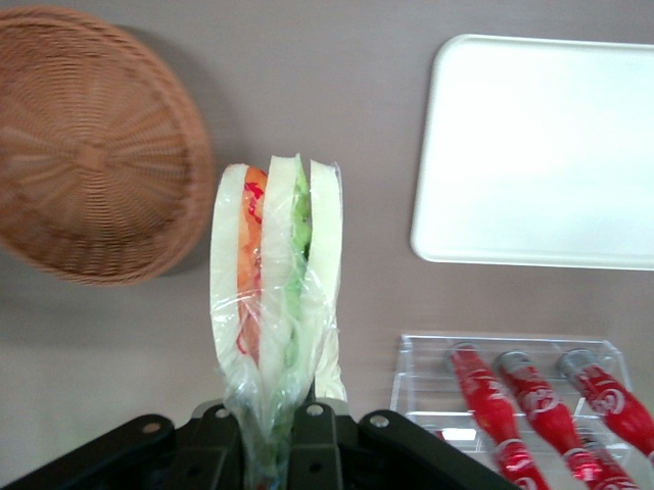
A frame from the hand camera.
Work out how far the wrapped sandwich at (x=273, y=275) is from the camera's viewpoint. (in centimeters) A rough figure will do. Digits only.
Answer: 13
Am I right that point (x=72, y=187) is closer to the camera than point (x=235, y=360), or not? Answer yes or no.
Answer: No
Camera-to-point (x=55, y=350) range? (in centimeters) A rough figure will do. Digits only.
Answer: 58
